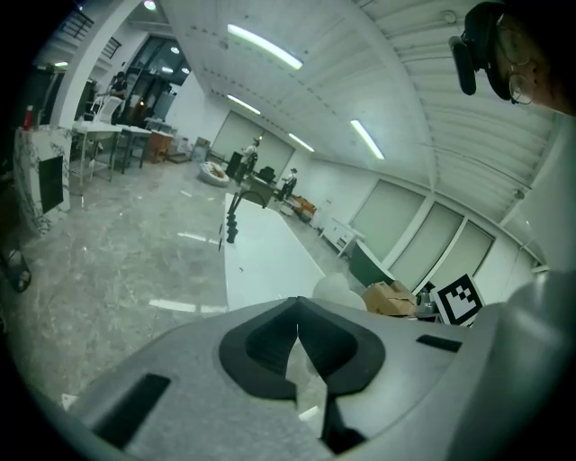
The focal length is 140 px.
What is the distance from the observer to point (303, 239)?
3.277m

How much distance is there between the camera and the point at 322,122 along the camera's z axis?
9.925 ft

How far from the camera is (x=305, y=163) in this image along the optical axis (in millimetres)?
6160

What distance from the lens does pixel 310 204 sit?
5.077m

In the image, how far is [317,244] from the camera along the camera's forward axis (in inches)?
137.18

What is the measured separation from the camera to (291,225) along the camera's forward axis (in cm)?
376.5

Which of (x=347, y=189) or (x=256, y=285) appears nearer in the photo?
(x=256, y=285)

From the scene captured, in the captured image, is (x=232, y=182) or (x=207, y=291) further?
(x=232, y=182)

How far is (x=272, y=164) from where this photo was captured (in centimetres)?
599.1

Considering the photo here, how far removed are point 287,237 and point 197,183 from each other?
276.7cm

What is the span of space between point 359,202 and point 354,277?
237.4cm

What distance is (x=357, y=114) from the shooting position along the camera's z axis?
2.034m

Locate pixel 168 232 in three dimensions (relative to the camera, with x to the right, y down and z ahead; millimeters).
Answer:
(-1312, 13, 1158)

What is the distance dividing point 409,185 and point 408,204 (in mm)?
582

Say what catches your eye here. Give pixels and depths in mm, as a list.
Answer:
- tub [256,262]: 1405 mm

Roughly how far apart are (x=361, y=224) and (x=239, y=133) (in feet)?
19.512

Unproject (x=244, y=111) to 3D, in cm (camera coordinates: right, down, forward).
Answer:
(-198.7, -499.8, 439.5)

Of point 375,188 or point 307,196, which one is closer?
point 375,188
